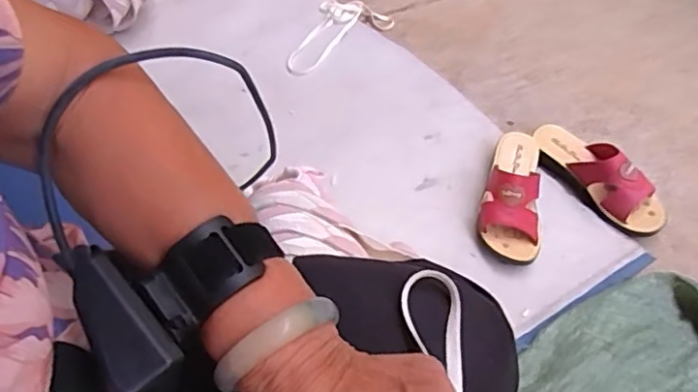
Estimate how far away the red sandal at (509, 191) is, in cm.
90.6
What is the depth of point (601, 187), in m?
0.89
